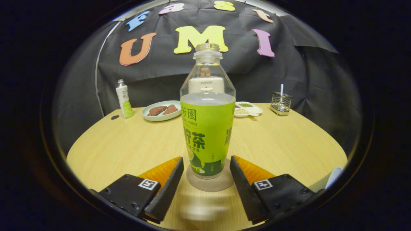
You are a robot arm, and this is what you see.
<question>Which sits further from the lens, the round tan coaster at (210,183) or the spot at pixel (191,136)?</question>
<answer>round tan coaster at (210,183)</answer>
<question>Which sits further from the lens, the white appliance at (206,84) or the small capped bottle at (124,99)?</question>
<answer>small capped bottle</answer>
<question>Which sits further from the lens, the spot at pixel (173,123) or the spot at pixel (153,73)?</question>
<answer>spot at pixel (153,73)</answer>
